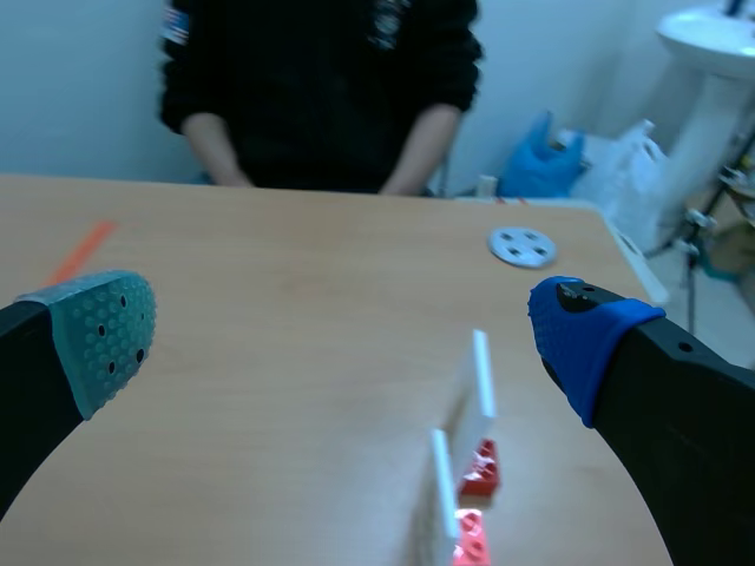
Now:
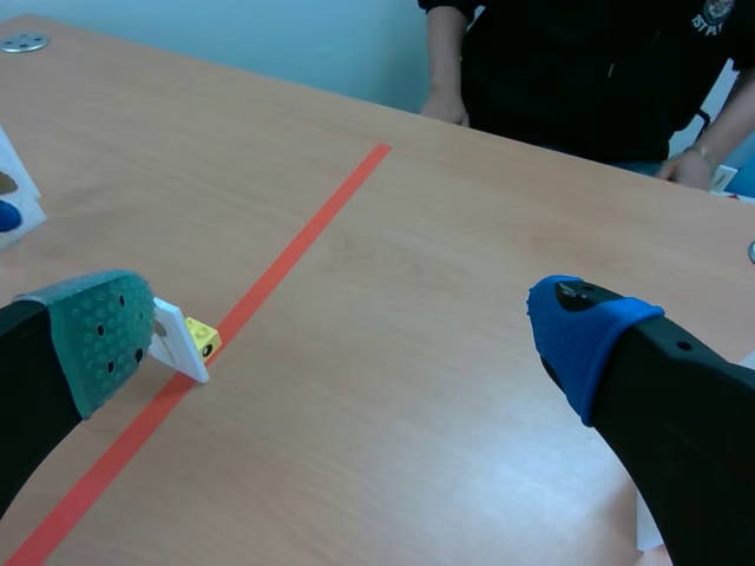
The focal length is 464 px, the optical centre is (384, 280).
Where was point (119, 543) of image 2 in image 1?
out of view
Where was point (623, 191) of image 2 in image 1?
[371, 216]
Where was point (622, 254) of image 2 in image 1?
[376, 277]
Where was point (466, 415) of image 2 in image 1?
[215, 518]
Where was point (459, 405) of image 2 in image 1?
[205, 507]
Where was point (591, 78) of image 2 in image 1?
[329, 118]
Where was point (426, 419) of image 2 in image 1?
[162, 543]
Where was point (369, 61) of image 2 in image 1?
[113, 138]
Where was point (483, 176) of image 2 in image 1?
[225, 232]
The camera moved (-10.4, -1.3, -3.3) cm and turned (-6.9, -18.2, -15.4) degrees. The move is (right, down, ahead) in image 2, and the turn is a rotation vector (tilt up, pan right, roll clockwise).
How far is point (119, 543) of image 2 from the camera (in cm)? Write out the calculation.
Match in image 1: out of view, so can't triangulate
Depth ≈ 29.1 cm
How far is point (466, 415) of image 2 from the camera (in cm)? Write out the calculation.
Match in image 1: (215, 518)
Lens distortion: small
With the camera's turn undone = (215, 518) rotated by (6.9, 18.2, 15.4) degrees = (329, 409)
Shift in x = 329 - 466 = -137 px
Pixels from centre = 329 - 384 = -55 px
Depth = (focal length * move right - pixels from centre * move ahead) / shift = (464 * (-10.4) - (-55) * (-3.3)) / (-137) = (-4825.6 - 181.5) / (-137) = -5007.1 / (-137) = 36.5 cm
